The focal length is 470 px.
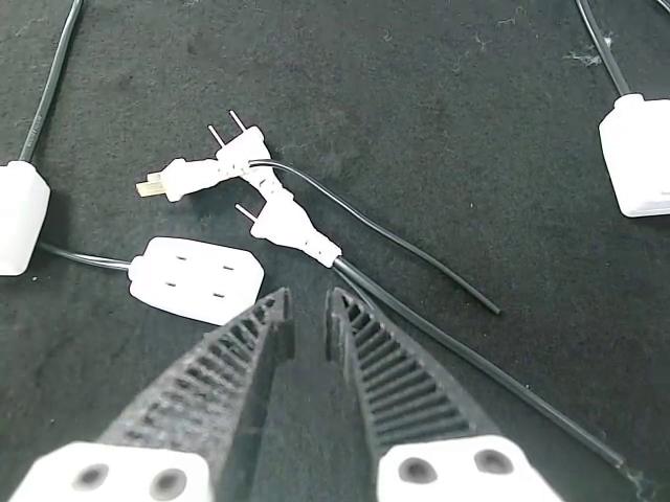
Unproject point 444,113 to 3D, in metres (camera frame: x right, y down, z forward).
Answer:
(0.058, -0.066, 0.240)

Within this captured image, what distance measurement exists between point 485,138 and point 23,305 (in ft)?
0.755

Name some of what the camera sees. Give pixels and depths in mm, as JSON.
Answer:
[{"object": "white oblong multi-slot socket block", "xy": [193, 277], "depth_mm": 195}]

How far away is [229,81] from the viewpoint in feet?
0.846

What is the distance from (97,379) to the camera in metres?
0.202

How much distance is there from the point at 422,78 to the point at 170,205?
14.4cm

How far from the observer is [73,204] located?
0.236 meters

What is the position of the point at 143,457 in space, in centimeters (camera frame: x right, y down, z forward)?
(-3.0, 3.4, 7.7)

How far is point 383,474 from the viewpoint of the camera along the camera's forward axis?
2.98 inches

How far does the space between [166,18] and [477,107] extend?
0.185 meters

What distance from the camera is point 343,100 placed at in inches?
9.74

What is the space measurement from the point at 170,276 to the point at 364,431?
13.2cm

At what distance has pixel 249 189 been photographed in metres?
0.231

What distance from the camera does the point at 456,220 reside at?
0.714ft

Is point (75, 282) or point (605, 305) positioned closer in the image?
point (605, 305)

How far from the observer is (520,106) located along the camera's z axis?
238 millimetres

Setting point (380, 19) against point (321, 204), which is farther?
point (380, 19)

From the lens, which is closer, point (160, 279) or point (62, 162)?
point (160, 279)
